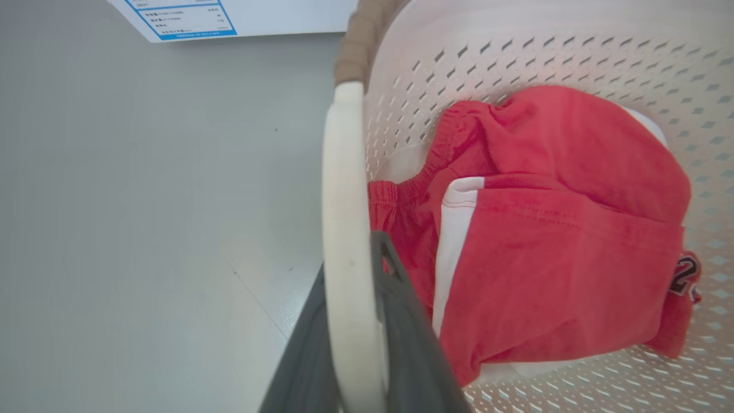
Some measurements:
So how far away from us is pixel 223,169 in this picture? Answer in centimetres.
19.8 centimetres
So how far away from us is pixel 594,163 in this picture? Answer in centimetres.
15.2 centimetres
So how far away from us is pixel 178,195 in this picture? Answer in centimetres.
19.9 centimetres
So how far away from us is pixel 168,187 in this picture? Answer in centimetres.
19.8 centimetres
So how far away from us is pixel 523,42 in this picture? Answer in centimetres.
14.6 centimetres
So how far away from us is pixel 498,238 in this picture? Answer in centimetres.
13.8 centimetres
